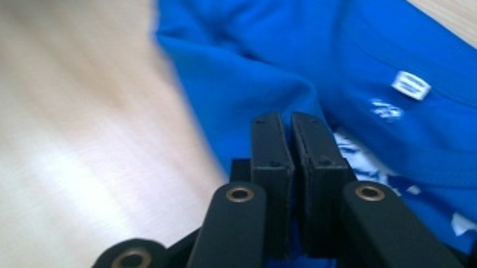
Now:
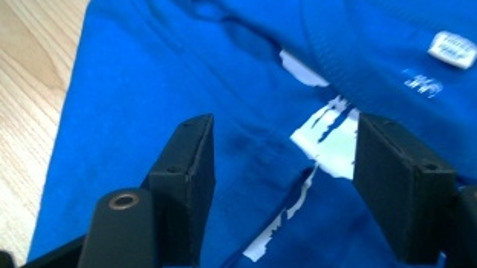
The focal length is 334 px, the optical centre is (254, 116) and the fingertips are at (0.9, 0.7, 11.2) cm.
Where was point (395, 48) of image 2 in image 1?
[367, 82]
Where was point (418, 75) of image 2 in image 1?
[383, 104]
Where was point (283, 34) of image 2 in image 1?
[289, 69]
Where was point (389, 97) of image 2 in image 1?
[360, 120]
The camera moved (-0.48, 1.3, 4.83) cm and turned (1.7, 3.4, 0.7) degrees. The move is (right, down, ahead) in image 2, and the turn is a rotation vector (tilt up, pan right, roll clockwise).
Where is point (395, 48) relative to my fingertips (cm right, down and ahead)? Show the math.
Match in image 1: (367, 82)
Lens distortion: small
Corrected for the turn = (367, 82) rotated by (-1.7, -3.4, -0.7) degrees = (345, 91)
Disparity in x = 345 - 395 = -50 px
Pixels from centre = 345 - 254 = 91 px
Depth = (focal length * move right - pixels from centre * move ahead) / disparity = (334 * (-0.48) - 91 * 4.83) / (-50) = (-160.32 - 439.53) / (-50) = -599.85 / (-50) = 12.0 cm
Right of the camera = (x - centre x) * depth / focal length = (395 - 254) * 12.0 / 334 = 5.1 cm
Down from the camera = (y - centre y) * depth / focal length = (48 - 116) * 12.0 / 334 = -2.4 cm
Offset = (right, down, depth) - fingertips = (5.1, -2.4, 12.0) - (0.9, 0.7, 11.2) = (4.2, -3.1, 0.8) cm
Between the fingers? no
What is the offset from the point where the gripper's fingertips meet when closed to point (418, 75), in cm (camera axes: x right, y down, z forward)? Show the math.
Match in image 1: (383, 104)
Lens distortion: small
Corrected for the turn = (383, 104) rotated by (-1.7, -3.4, -0.7) degrees = (361, 113)
Disparity in x = 361 - 418 = -57 px
Pixels from centre = 361 - 254 = 107 px
Depth = (focal length * move right - pixels from centre * move ahead) / disparity = (334 * (-0.48) - 107 * 4.83) / (-57) = (-160.32 - 516.81) / (-57) = -677.13 / (-57) = 11.9 cm
Right of the camera = (x - centre x) * depth / focal length = (418 - 254) * 11.9 / 334 = 5.8 cm
Down from the camera = (y - centre y) * depth / focal length = (75 - 116) * 11.9 / 334 = -1.5 cm
Offset = (right, down, depth) - fingertips = (5.8, -1.5, 11.9) - (0.9, 0.7, 11.2) = (4.9, -2.2, 0.7) cm
Between the fingers? no
